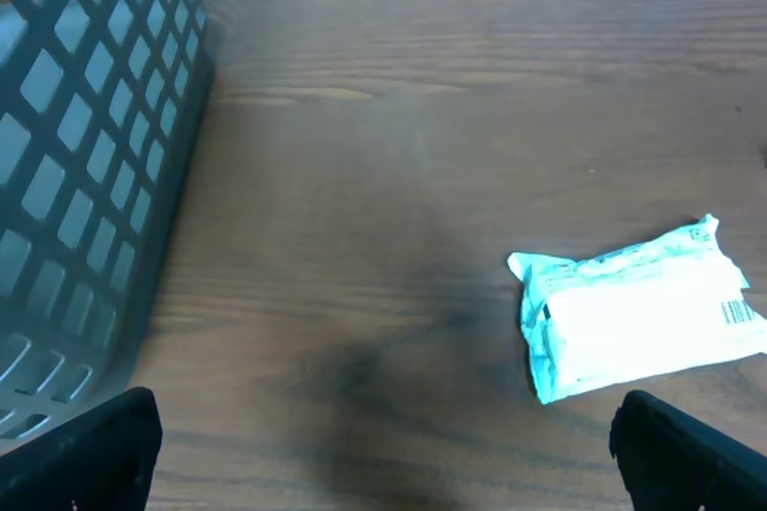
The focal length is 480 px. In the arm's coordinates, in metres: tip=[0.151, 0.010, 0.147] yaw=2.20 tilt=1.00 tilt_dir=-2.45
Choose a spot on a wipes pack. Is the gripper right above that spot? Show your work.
Wipes pack: at (644, 313)
Spot straight below the gripper: (412, 486)
Gap right in the image: about 0.118 m
Gap up in the image: about 0.076 m
Image right, in the arm's axes = (cos(yaw), sin(yaw)) = (cos(2.20), sin(2.20)) = (-0.589, 0.808)
Image up, in the arm's axes = (-sin(yaw), cos(yaw)) = (-0.808, -0.589)
Move = gap right * image right + gap up * image up = 0.118 * (-0.589, 0.808) + 0.076 * (-0.808, -0.589) = (-0.131, 0.051) m
New position = tip + move = (0.151, 0.010) + (-0.131, 0.051) = (0.020, 0.061) m
Length of the move = sqrt((-0.131)^2 + 0.051^2) = 0.141 m
Lined up (within 0.02 m)? 0.141 >= 0.02, so no
